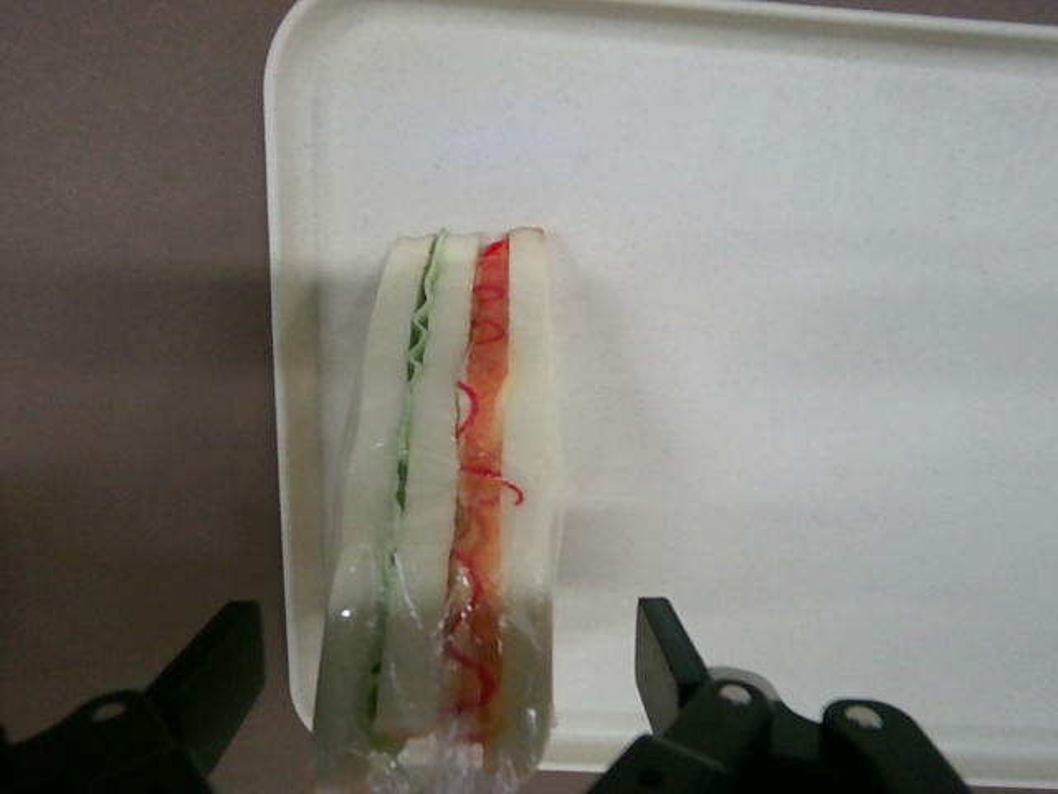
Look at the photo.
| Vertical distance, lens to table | 8.4 inches |
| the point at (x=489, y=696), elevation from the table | 3.8 inches |
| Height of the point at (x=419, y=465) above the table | 2.4 inches |
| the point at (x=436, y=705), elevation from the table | 3.9 inches |
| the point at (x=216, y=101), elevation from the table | 0.0 inches |
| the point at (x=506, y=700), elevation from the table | 3.8 inches |
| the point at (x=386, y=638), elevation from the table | 3.6 inches |
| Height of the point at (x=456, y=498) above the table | 2.7 inches |
